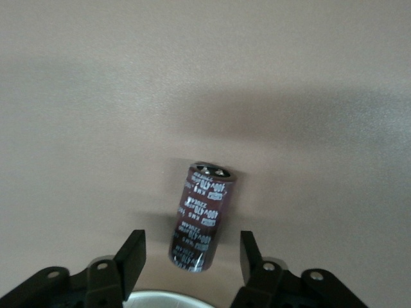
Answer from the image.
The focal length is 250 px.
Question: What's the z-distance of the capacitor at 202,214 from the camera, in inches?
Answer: 5.6

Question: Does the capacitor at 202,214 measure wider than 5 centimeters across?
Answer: No

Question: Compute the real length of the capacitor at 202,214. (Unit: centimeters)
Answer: 6.6

